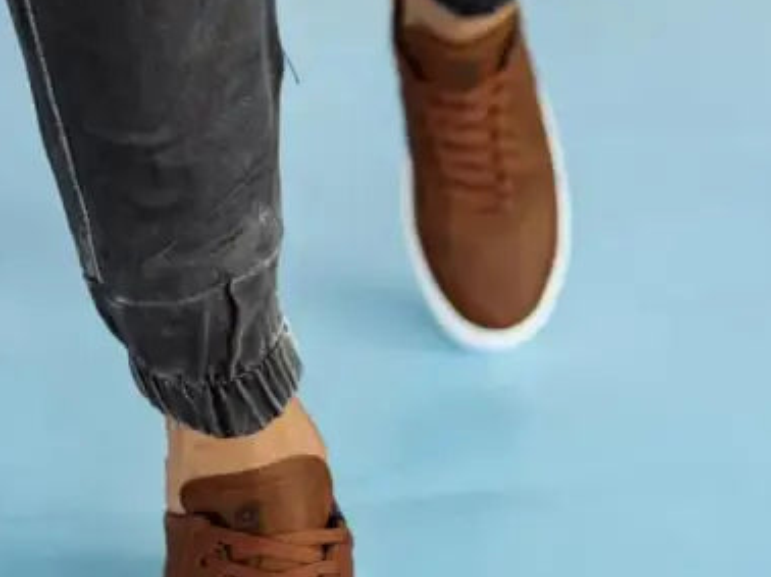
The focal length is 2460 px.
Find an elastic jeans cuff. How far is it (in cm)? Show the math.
Location: (229, 394)
Opposite edges: (156, 406), (298, 382)
Size in pixels = √((298 − 156)² + (406 − 382)²) = 144 px
True size ≈ 6.3 cm
Depth = focal length × true size / size in pixels = 2460 × 6.3 / 144 = 107.6 cm
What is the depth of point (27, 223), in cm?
141.8
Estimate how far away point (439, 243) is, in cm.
135.0
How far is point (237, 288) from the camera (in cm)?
103.5
